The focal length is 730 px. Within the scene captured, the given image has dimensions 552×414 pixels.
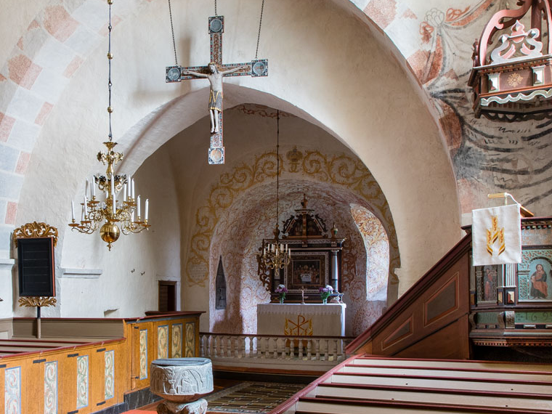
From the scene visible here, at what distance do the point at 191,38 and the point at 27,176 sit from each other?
310 centimetres

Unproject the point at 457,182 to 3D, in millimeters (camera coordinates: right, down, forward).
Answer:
(1886, -251, 7973)

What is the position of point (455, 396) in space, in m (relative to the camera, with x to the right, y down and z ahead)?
(1.22, 1.31, 5.21)

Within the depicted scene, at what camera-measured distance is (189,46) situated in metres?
10.1

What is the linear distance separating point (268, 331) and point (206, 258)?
80.3 inches

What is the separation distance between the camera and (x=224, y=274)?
52.3 feet

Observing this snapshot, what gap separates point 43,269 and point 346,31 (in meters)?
5.19

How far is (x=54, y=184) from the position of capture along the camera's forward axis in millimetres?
10388

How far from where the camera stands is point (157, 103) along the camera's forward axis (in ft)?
33.5

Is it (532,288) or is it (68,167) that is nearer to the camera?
(532,288)

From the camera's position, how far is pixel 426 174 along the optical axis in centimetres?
919

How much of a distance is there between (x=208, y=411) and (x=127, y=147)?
399 centimetres

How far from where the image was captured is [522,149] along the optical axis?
7.81 metres

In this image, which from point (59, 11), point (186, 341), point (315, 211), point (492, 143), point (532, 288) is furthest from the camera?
point (315, 211)

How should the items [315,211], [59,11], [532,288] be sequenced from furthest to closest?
[315,211]
[59,11]
[532,288]

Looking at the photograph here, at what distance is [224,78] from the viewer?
9906 millimetres

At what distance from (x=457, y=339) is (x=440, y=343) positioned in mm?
222

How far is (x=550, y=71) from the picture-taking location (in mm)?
6886

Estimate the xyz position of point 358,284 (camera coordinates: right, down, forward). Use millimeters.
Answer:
(1930, 1843, 17739)

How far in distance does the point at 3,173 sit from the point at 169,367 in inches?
167

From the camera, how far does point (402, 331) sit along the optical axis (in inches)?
307

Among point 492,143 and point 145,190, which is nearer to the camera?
point 492,143

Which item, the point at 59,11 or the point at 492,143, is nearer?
the point at 492,143
